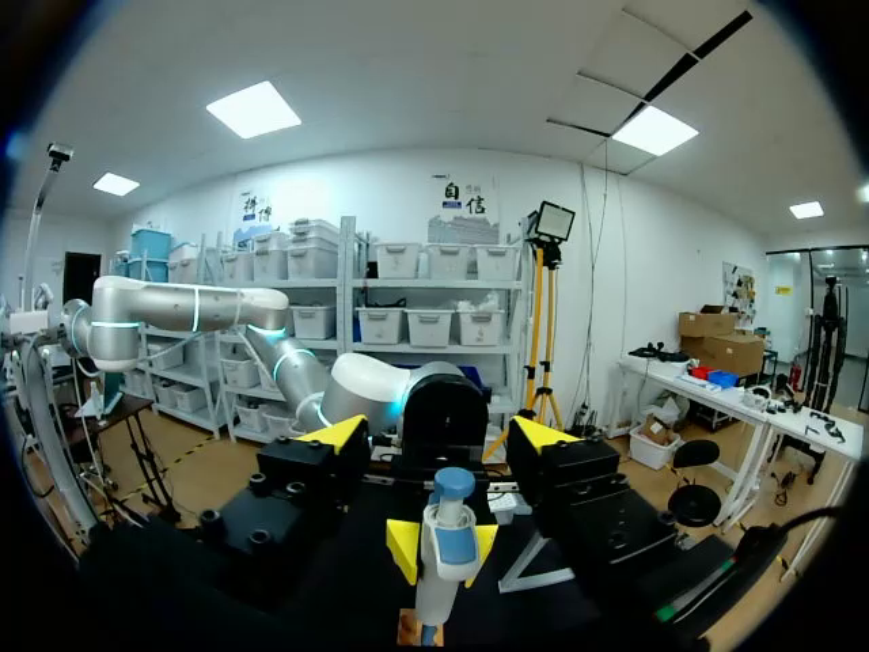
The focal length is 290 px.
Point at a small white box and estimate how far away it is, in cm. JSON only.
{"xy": [429, 325], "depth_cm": 173.6}
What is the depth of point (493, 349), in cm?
180.5
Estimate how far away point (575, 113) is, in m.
1.528
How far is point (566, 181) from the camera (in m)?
2.307
